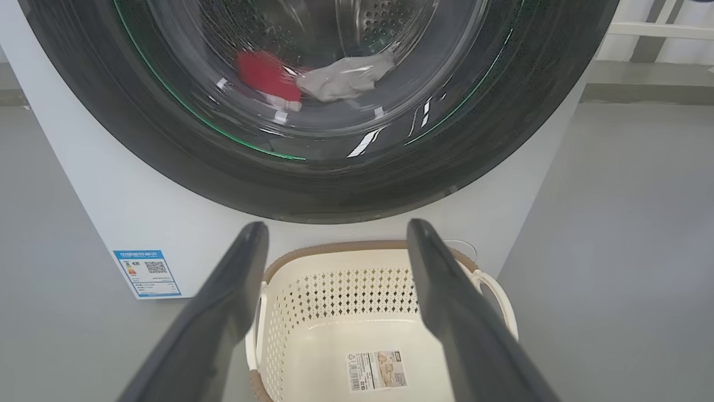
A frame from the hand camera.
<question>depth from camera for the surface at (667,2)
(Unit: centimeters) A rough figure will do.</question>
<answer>Approx. 119 centimeters.</answer>
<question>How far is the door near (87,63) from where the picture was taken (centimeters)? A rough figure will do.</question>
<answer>Approx. 28 centimeters.</answer>
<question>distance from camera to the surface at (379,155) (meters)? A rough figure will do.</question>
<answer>Approx. 0.38 meters.</answer>
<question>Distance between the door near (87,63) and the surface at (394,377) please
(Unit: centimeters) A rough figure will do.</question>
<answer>Approx. 51 centimeters.</answer>
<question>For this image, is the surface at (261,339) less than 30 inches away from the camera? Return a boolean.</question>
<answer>True</answer>
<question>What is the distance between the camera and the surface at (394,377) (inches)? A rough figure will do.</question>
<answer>Approx. 20 inches.</answer>
